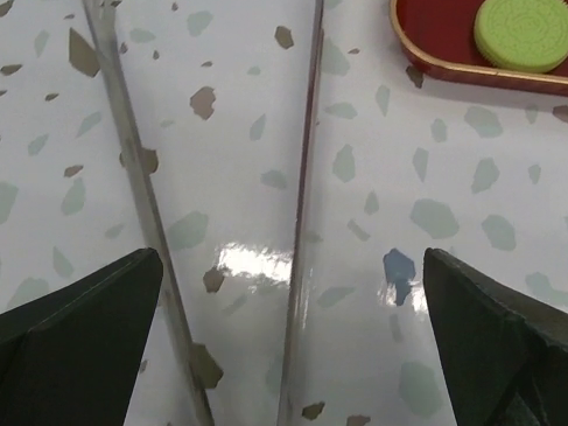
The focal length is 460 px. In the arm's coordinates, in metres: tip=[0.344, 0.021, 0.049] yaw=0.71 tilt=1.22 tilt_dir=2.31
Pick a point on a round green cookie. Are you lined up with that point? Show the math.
Round green cookie: at (524, 26)
Going straight down, the gripper lands at: (300, 281)
Error right in the picture ≈ 0.100 m
Error up in the picture ≈ 0.109 m
Picture right, in the arm's axes = (cos(yaw), sin(yaw)) = (cos(0.71), sin(0.71)) = (0.758, 0.652)
Picture up, in the arm's axes = (-sin(yaw), cos(yaw)) = (-0.652, 0.758)
Move = error right × picture right + error up × picture up = 0.100 × (0.758, 0.652) + 0.109 × (-0.652, 0.758) = (0.005, 0.148) m
New position = tip + move = (0.344, 0.021) + (0.005, 0.148) = (0.349, 0.169) m
Distance to move = √(0.005² + 0.148²) = 0.148 m
Lined up (within 0.02 m)? 0.148 ≥ 0.02, so no
